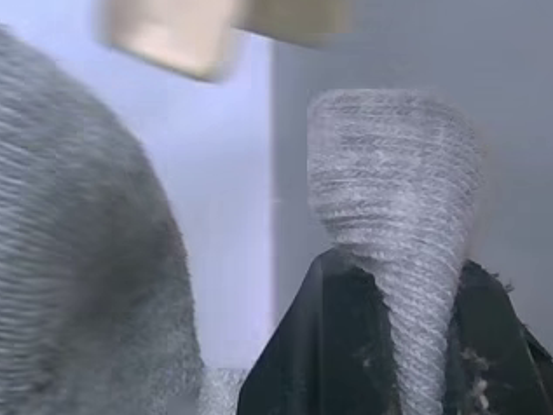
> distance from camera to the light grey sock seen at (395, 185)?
About 0.080 meters.
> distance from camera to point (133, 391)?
About 0.086 meters.
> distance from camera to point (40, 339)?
About 0.078 meters.
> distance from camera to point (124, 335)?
About 0.086 meters.
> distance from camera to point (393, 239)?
About 0.078 meters.
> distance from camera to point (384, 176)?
About 0.081 meters.
